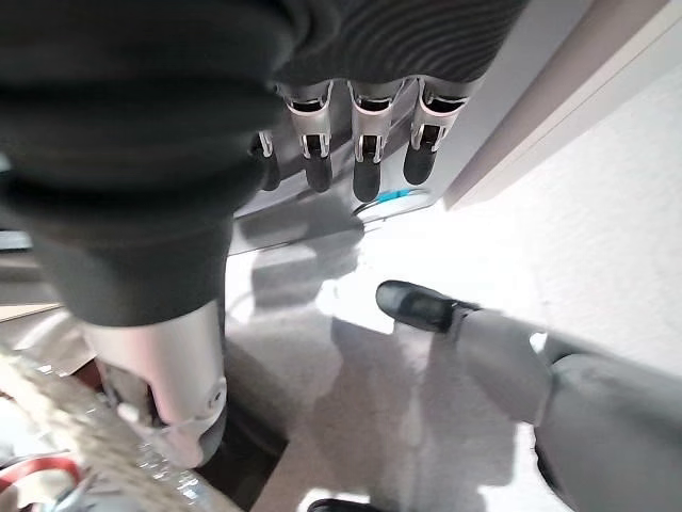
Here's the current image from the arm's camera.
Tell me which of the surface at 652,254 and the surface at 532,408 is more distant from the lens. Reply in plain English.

Depth comparison of the surface at 652,254 and the surface at 532,408: the farther is the surface at 652,254.

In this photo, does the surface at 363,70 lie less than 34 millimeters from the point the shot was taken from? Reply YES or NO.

NO

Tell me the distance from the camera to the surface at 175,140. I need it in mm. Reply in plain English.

In this image, the depth of the surface at 175,140 is roughly 49 millimeters.

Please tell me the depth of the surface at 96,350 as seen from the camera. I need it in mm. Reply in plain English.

The distance from the camera to the surface at 96,350 is 70 millimeters.

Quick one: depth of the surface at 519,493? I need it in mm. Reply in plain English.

The surface at 519,493 lies at roughly 570 millimeters from the camera.

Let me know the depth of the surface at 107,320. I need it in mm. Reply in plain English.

Relative to the camera, the surface at 107,320 sits at a depth of 64 millimeters.

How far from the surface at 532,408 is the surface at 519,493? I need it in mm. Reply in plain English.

In the real scene, the surface at 519,493 and the surface at 532,408 are separated by 427 millimeters, point to point.

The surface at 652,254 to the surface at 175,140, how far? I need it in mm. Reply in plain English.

The surface at 652,254 and the surface at 175,140 are 751 millimeters apart.

